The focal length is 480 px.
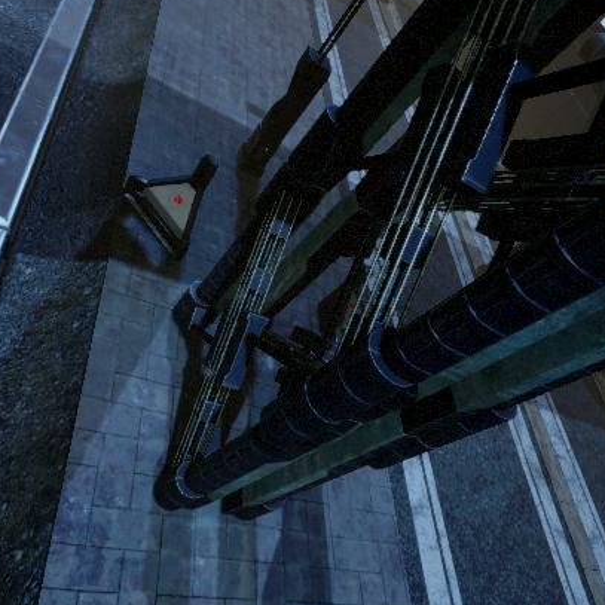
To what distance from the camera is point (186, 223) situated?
7.50m

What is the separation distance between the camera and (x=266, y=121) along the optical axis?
9.48 meters

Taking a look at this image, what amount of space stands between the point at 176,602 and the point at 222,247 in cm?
550

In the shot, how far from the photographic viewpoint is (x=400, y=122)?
55.9 feet

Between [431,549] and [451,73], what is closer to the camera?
[451,73]

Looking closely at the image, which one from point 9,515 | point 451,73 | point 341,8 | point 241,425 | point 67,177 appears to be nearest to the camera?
point 451,73

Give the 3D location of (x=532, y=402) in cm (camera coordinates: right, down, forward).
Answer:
(529, 240, 1192)

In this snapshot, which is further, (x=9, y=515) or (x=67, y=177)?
(x=67, y=177)

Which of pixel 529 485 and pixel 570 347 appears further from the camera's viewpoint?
pixel 529 485

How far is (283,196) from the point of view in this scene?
505 cm

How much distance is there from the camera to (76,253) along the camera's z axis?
7153mm

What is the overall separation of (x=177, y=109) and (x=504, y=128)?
8251 millimetres

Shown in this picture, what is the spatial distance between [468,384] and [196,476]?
2.84 metres

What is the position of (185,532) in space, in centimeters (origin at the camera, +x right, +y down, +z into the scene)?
(-139, 271, 527)

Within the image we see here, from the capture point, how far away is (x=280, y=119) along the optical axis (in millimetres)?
9162

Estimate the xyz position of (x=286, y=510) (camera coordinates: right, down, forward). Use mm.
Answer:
(-252, 2825, 6276)

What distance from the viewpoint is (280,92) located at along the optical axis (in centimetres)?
1296

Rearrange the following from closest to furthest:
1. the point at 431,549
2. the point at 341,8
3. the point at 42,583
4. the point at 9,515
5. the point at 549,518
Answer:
the point at 42,583 < the point at 9,515 < the point at 431,549 < the point at 549,518 < the point at 341,8

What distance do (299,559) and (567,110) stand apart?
1957 centimetres

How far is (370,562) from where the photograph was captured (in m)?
6.67

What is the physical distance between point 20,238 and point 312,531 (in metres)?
6.29

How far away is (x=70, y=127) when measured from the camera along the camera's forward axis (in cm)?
908

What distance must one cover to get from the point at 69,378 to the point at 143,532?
2.15 metres
